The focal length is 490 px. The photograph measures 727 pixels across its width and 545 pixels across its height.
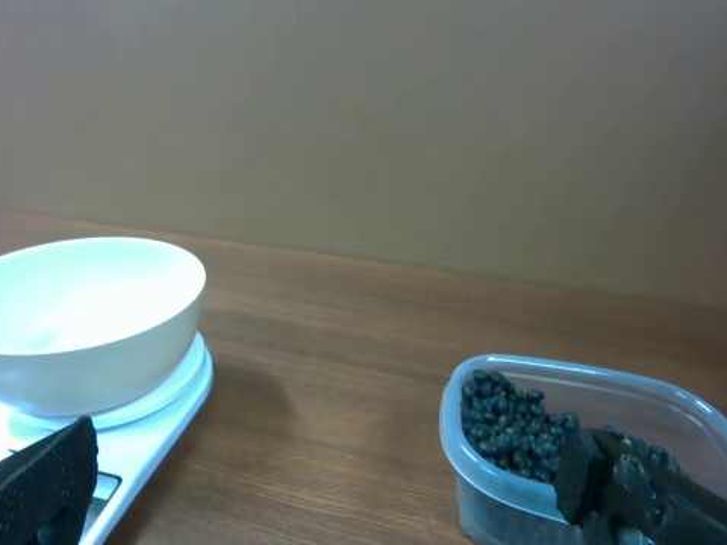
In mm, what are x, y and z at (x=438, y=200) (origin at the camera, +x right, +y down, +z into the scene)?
(90, -87, 599)

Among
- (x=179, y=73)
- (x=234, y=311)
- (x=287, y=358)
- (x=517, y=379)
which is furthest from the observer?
(x=179, y=73)

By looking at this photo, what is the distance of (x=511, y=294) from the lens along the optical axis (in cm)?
58.6

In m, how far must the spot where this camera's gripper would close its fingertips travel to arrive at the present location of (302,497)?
0.239

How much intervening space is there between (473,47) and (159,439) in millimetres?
475

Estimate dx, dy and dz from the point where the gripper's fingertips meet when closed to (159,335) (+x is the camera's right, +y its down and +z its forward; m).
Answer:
(-0.117, 0.003, 0.194)

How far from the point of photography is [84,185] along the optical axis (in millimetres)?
685

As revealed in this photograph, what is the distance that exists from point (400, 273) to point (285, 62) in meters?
0.285

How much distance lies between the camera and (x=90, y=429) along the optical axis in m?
0.092

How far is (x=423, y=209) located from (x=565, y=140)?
0.568 ft

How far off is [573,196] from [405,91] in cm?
22.4

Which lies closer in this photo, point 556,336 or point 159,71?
point 556,336

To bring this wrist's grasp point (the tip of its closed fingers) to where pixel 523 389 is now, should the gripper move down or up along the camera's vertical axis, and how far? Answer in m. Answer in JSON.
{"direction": "down", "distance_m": 0.043}

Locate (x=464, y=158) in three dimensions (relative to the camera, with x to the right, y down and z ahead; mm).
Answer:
(115, -132, 573)

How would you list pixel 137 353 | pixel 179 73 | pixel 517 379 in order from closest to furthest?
pixel 137 353
pixel 517 379
pixel 179 73

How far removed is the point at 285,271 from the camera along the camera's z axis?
595 mm

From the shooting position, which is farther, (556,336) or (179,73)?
(179,73)

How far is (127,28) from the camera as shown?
0.580 metres

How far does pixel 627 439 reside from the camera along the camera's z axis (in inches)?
12.61

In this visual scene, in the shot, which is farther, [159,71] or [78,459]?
[159,71]

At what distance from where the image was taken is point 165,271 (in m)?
0.387

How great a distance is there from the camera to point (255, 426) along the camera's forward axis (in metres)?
0.357

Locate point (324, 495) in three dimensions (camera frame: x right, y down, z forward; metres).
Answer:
(-0.025, 0.141, 0.308)

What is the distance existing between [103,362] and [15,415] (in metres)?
0.097

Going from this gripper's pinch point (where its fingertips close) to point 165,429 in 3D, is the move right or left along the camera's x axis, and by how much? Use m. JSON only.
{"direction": "left", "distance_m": 0.125}

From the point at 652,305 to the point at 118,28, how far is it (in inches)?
28.26

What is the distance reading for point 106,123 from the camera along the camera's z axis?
25.13 inches
